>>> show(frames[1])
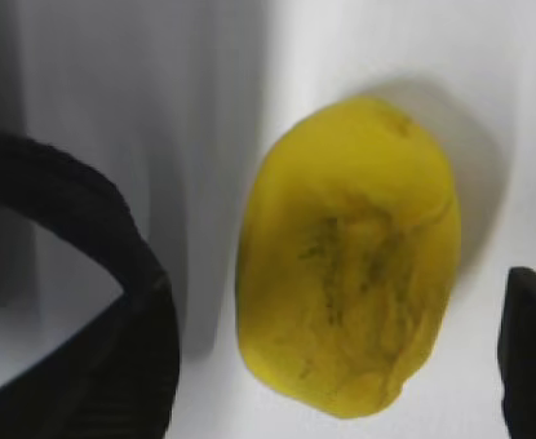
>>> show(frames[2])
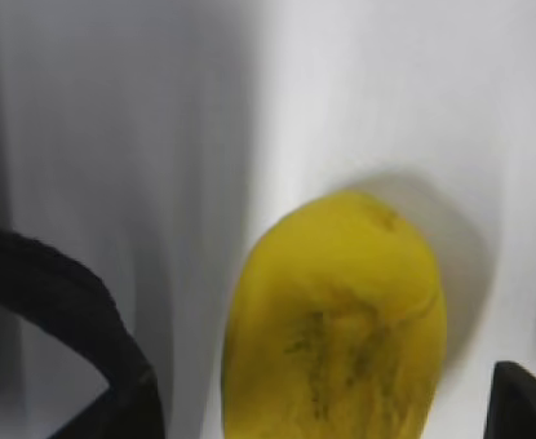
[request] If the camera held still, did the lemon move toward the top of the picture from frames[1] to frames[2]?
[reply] no
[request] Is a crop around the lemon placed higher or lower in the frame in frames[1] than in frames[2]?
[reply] higher
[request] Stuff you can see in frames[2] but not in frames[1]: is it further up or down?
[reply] up
